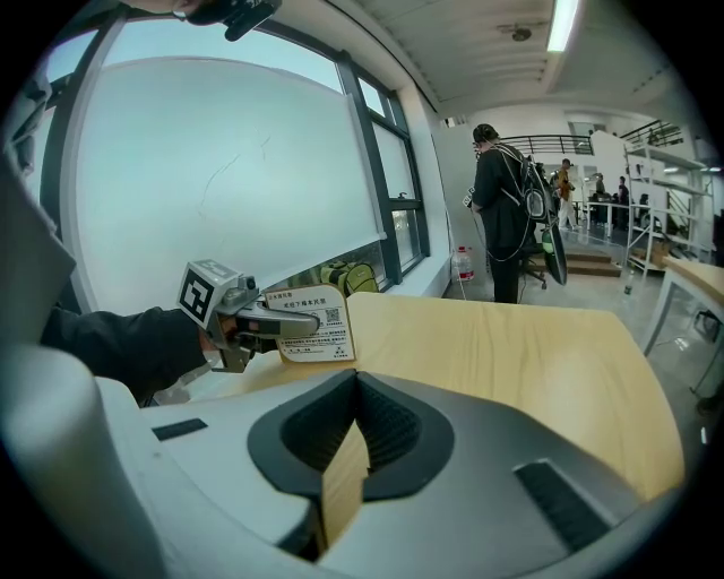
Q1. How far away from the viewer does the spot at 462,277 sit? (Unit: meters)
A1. About 1.698 meters.

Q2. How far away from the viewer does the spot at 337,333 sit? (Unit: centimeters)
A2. About 22.9 centimeters.

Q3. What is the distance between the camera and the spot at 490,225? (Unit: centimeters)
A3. About 98.0 centimeters.

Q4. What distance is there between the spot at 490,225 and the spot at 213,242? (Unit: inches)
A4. About 61.2 inches.

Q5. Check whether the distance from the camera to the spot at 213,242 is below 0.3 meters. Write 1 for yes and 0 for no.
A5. 0

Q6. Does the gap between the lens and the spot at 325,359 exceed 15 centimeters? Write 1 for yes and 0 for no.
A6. 1

